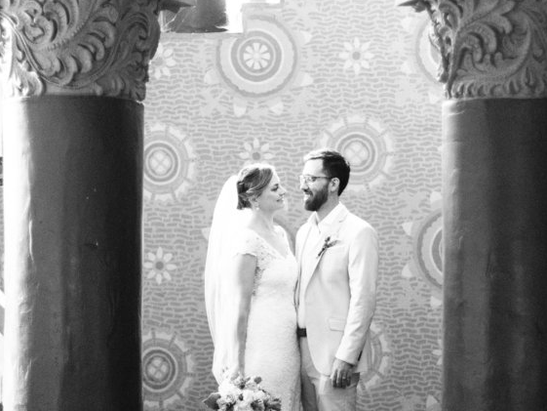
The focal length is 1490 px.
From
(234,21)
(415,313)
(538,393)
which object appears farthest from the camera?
(234,21)

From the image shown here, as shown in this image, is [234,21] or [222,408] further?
[234,21]

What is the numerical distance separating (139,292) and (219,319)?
2.45 m

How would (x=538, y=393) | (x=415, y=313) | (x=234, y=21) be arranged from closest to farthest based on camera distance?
(x=538, y=393) → (x=415, y=313) → (x=234, y=21)

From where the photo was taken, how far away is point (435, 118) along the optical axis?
949cm

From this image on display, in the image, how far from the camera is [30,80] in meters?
5.38

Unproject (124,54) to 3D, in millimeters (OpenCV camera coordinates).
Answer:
(-539, -546, 5408)

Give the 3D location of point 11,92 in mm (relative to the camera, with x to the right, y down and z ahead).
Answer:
(-957, -412, 5461)

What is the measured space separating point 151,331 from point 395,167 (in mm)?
1862

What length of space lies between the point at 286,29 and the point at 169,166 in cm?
116

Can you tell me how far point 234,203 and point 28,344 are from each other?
2.78m

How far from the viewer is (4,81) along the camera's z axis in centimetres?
550

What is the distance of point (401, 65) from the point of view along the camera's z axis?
31.2 ft

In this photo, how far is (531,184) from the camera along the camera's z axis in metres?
5.24

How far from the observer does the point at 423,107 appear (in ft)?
31.0

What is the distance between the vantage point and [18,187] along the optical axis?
541 cm

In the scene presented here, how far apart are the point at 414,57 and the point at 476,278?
14.4ft

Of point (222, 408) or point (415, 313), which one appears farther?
point (415, 313)

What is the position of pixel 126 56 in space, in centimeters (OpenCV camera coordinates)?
(-53, -54, 542)

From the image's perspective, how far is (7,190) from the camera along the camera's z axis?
547cm

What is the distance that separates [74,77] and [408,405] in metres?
4.73

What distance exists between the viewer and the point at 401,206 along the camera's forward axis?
9.48 metres
